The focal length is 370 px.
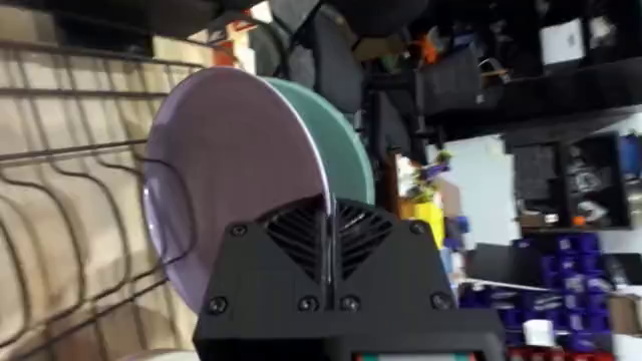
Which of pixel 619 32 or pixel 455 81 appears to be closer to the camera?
pixel 455 81

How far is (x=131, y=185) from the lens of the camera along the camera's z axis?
0.939 ft

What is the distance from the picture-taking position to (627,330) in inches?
128.65

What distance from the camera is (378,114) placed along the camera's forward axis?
2.241 m

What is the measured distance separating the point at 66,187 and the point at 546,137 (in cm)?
417.3

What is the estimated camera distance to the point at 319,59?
1.699 m

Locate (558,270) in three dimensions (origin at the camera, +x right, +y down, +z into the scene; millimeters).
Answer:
(2235, 914, 3518)

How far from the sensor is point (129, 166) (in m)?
0.286

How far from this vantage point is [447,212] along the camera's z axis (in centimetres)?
259.1

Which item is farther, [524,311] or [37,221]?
[524,311]

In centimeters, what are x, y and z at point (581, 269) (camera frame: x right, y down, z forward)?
(241.4, 88.9, 345.7)

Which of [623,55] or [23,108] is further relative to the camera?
[623,55]

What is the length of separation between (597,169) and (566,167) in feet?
0.844

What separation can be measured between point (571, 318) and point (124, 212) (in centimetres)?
416.6

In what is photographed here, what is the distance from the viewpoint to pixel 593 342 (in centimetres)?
335.1

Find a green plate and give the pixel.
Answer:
(346, 130)

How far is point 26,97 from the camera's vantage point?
23.1 cm

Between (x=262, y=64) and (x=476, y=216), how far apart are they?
2.766 meters
